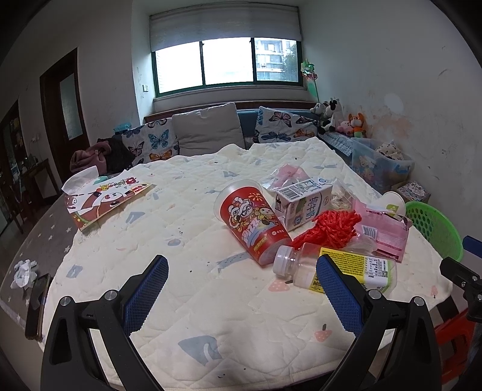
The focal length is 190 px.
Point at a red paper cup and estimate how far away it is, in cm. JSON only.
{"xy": [241, 205], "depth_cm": 26.4}
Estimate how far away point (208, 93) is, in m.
2.031
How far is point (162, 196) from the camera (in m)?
0.440
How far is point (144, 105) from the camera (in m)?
1.701
